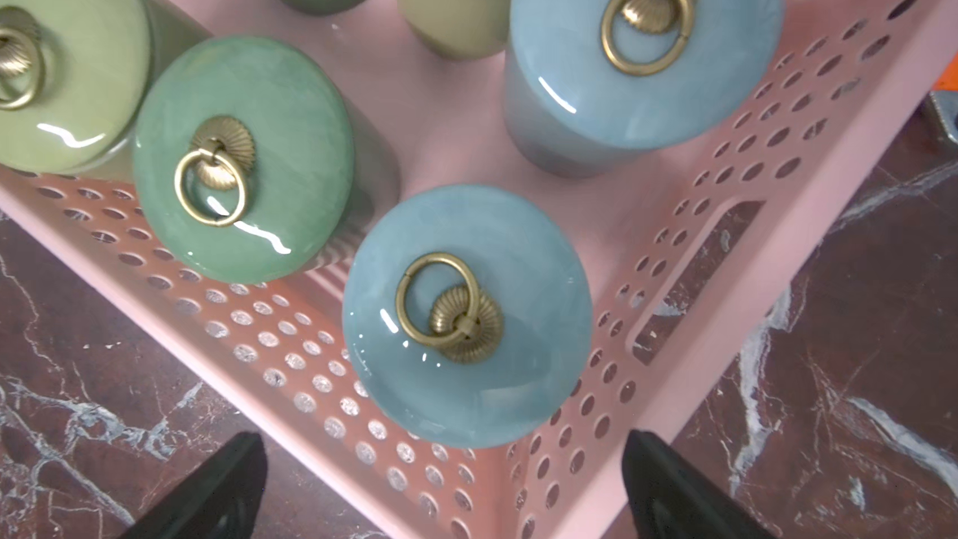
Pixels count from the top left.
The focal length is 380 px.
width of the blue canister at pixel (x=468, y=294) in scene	7.7 cm.
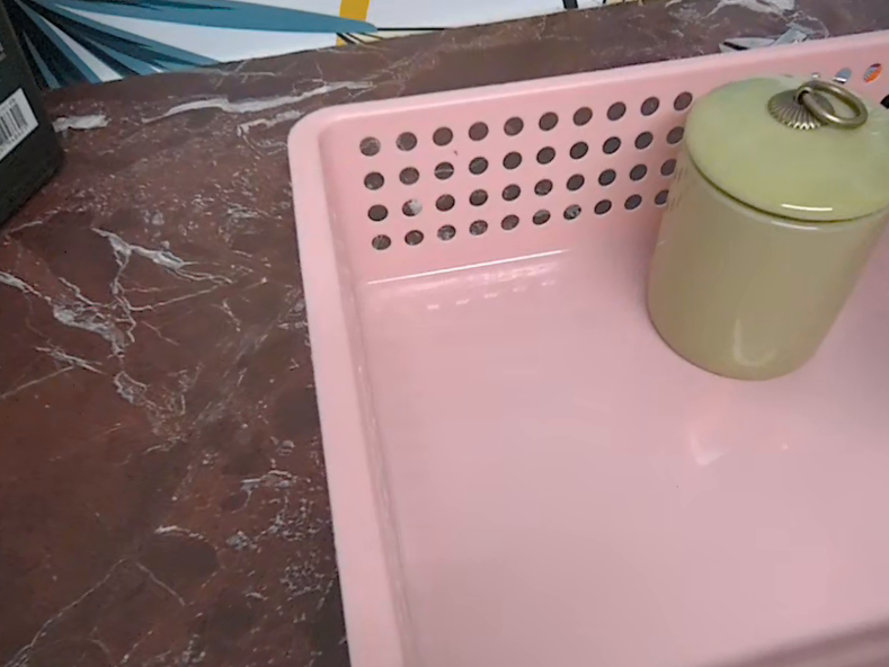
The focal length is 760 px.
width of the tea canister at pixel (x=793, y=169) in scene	7.3 cm.
